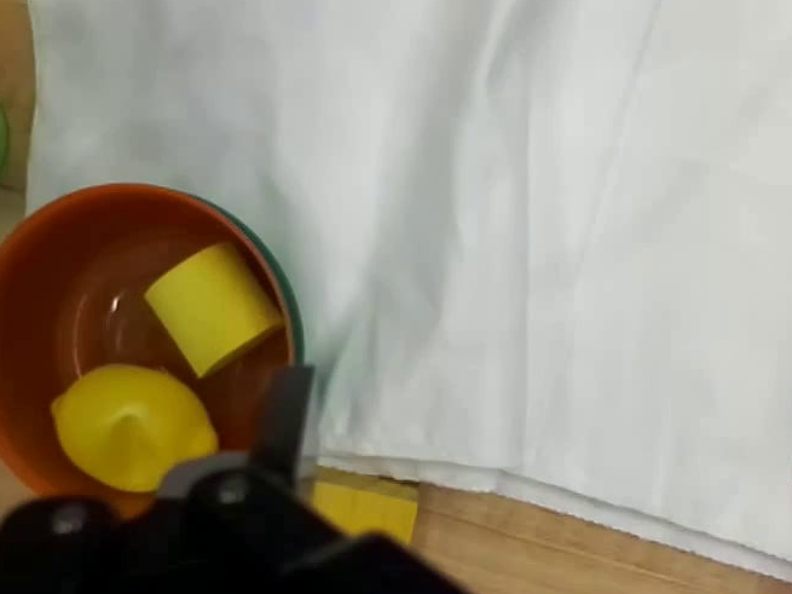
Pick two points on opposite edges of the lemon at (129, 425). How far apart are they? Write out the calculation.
Actual span ≈ 4.7 cm
Opposite edges: (72, 461), (188, 389)
Apparent span = sqrt((188 - 72)^2 + (461 - 389)^2) = 137 px
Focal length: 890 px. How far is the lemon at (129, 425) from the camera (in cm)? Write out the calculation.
Depth = focal length * actual span / apparent span = 890 * 4.7 / 137 = 30.5 cm
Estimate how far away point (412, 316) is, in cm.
35.1
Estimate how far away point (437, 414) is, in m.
0.335
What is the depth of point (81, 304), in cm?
34.6
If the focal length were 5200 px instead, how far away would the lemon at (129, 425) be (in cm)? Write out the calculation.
Depth = focal length * actual span / apparent span = 5200 * 4.7 / 137 = 178.4 cm
